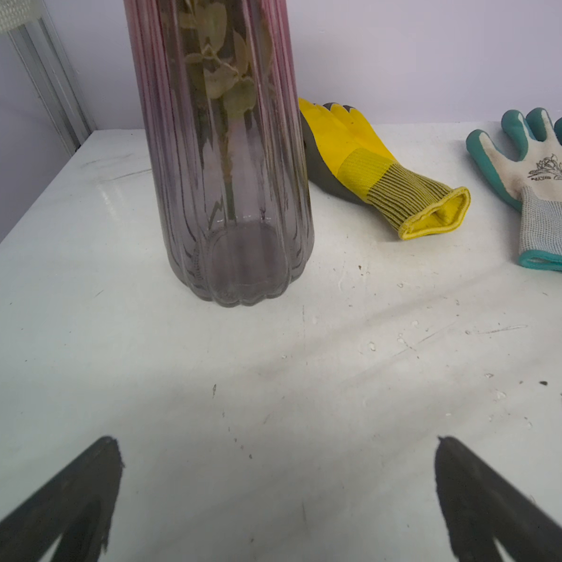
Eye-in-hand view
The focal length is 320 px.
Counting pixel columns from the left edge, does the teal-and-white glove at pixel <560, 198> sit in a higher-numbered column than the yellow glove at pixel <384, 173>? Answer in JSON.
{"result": "yes"}
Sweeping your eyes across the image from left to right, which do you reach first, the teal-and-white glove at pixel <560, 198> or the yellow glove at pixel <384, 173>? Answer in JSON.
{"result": "the yellow glove"}
